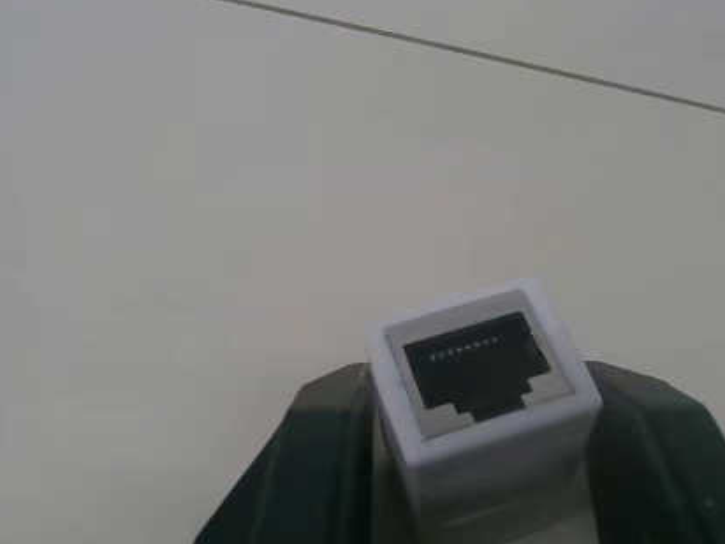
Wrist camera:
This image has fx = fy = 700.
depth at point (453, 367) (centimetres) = 8.1
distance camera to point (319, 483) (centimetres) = 6.8
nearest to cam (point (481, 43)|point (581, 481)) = point (581, 481)
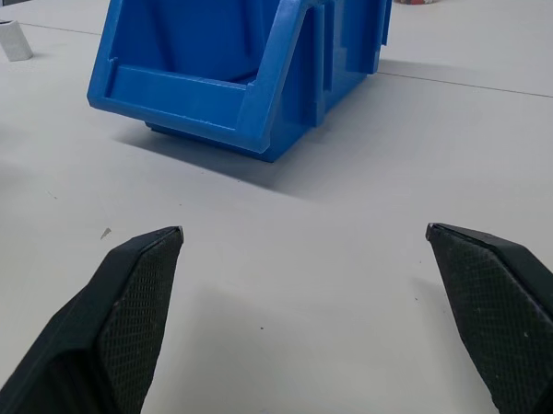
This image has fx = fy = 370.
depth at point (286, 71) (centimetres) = 15.9
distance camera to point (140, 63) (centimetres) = 21.1
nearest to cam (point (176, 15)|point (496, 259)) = point (496, 259)
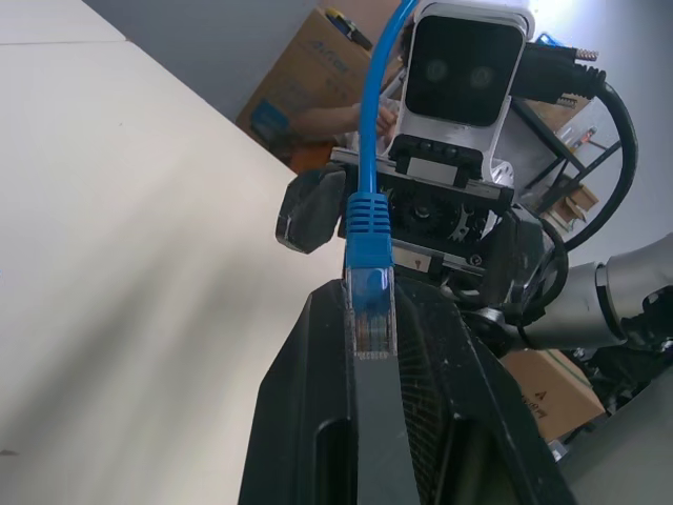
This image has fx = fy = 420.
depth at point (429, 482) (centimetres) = 6.9
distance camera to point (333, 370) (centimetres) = 6.9
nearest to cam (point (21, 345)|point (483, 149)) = point (483, 149)
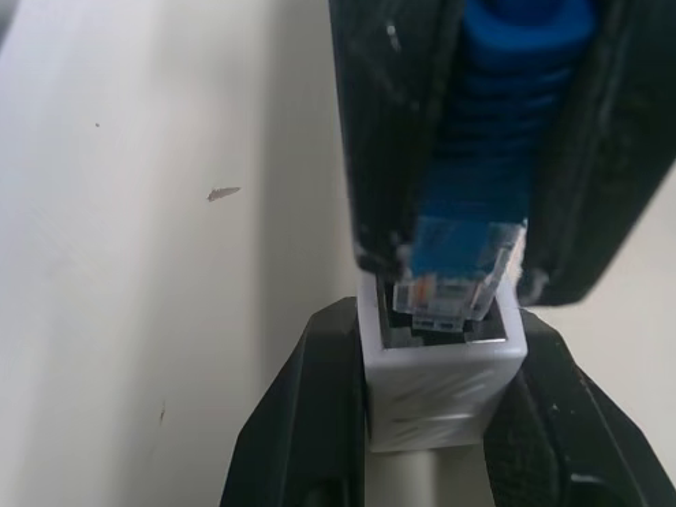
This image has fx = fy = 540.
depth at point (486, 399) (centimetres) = 7.4
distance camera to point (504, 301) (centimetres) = 7.0
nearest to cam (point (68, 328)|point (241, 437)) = point (241, 437)
